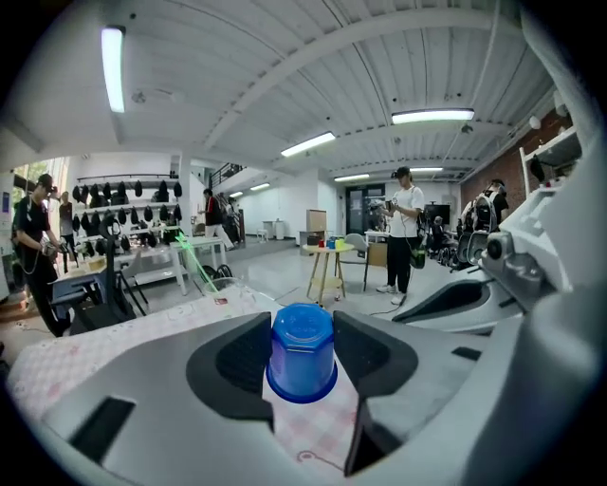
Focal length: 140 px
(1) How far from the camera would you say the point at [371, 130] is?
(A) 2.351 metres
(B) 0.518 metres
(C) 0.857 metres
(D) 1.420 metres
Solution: (A)
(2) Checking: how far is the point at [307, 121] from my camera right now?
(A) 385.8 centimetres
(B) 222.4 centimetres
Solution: (B)
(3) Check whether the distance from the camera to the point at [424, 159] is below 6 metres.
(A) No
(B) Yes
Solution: (B)
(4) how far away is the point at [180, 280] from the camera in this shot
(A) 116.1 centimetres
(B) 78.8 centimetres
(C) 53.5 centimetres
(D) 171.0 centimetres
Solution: (D)
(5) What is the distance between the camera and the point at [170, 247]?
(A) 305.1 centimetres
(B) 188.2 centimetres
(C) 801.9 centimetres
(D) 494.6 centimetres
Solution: (B)
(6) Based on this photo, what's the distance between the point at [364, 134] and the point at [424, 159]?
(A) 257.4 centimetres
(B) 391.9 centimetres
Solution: (A)
